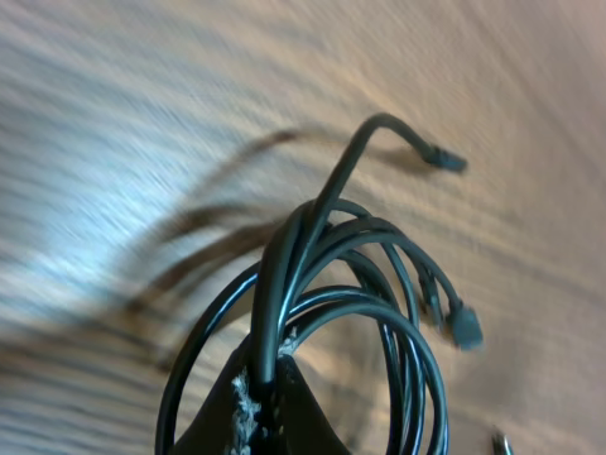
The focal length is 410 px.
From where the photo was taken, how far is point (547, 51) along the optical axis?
0.306 m

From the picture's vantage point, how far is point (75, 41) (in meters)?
0.113

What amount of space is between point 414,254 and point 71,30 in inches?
6.10

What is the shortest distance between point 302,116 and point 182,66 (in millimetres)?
52

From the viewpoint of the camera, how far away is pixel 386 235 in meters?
0.169

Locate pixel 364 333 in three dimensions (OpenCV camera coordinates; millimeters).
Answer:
(27, 48, 188)

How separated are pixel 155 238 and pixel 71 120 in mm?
42

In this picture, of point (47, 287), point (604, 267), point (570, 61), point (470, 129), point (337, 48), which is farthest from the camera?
point (604, 267)

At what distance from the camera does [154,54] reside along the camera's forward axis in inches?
5.05

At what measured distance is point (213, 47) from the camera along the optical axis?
0.141 metres

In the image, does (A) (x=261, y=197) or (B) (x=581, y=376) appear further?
(B) (x=581, y=376)

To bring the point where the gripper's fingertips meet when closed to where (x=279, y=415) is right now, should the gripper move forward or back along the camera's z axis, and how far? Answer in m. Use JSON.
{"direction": "back", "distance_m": 0.029}

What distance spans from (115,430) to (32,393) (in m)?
0.027

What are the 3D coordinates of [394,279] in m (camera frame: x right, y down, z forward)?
(0.043, 0.025, 0.197)

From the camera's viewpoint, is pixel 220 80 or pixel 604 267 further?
pixel 604 267

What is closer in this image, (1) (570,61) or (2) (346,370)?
(2) (346,370)

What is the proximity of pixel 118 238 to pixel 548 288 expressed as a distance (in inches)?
11.73

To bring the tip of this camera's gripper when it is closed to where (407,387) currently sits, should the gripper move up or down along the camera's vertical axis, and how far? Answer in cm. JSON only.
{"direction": "down", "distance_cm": 3.5}

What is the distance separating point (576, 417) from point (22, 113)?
41.1 cm

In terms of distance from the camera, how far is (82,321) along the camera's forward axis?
0.115 m

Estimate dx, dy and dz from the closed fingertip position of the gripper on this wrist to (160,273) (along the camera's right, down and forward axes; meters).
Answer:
(-0.037, -0.019, 0.035)

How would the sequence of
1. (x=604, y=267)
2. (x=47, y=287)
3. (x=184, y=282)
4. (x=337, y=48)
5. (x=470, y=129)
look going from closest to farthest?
(x=47, y=287), (x=184, y=282), (x=337, y=48), (x=470, y=129), (x=604, y=267)

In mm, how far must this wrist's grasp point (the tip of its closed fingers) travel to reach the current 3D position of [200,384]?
56

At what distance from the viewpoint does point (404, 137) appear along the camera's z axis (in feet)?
0.649

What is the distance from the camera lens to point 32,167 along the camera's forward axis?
0.350 ft

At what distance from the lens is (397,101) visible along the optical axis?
0.663 ft

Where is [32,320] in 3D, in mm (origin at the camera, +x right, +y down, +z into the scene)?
(-75, 26, 106)
